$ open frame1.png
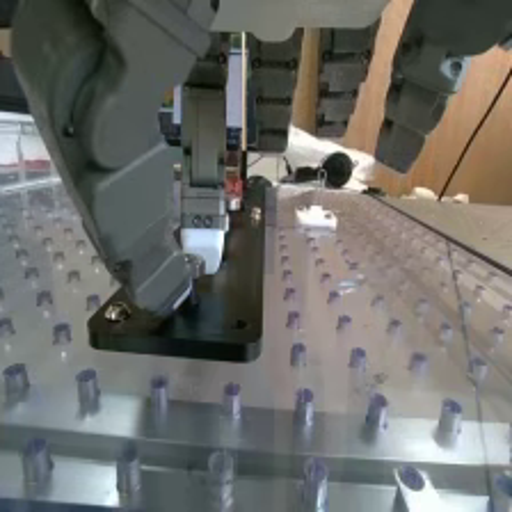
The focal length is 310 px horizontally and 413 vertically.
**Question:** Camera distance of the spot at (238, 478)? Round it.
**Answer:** 8 centimeters

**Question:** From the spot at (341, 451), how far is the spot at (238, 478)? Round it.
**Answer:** 3 centimeters

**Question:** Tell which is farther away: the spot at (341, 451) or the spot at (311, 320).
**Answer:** the spot at (311, 320)

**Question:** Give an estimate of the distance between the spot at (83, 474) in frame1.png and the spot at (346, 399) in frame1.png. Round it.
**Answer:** 8 centimeters

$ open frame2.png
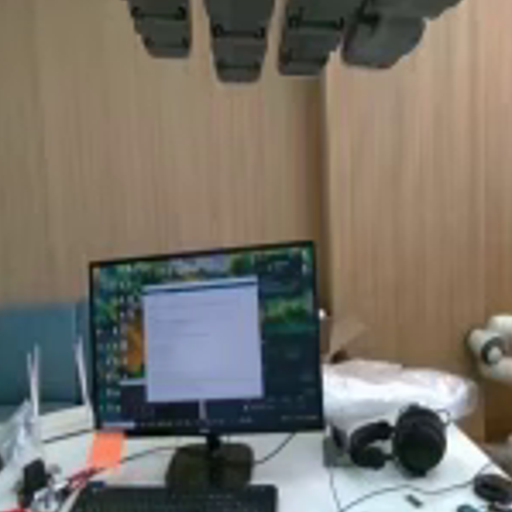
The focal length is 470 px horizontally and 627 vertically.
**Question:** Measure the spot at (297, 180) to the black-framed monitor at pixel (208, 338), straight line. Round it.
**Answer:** 189 centimeters

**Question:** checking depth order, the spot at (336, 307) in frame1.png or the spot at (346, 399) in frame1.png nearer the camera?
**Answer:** the spot at (346, 399) in frame1.png

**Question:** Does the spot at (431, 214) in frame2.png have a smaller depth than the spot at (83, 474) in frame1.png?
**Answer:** no

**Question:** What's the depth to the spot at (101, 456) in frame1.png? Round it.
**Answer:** 8 centimeters

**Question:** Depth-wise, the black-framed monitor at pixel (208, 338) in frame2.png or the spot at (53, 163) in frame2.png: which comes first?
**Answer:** the black-framed monitor at pixel (208, 338) in frame2.png

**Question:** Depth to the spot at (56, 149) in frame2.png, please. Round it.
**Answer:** 274 centimeters

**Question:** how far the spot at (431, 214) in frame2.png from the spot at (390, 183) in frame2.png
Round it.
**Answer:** 28 centimeters

